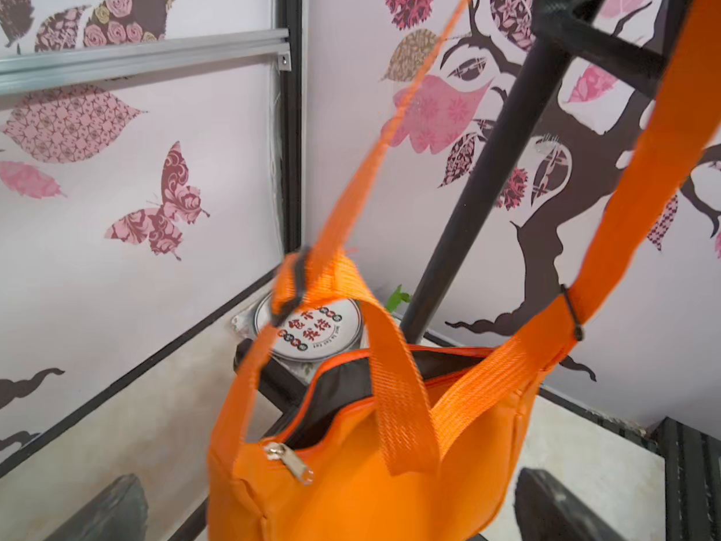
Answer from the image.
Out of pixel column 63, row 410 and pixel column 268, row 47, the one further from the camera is pixel column 268, row 47.
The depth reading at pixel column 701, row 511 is 0.532 m.
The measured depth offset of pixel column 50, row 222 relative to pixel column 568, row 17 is 0.288 m.
